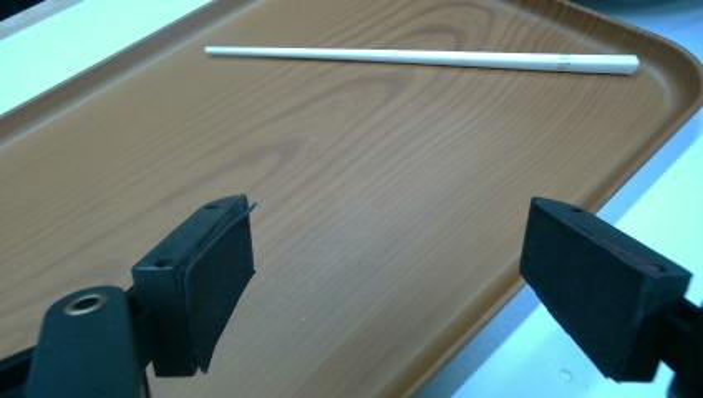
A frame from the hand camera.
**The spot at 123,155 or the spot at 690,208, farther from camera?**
My answer is the spot at 123,155.

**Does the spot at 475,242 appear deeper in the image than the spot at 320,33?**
no

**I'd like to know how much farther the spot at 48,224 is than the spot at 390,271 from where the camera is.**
Just about 3.5 cm.

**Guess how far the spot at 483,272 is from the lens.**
It's about 14.3 cm away.

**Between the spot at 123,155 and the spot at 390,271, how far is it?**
About 16.4 cm.

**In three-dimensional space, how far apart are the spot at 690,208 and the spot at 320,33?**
I get 21.3 cm.

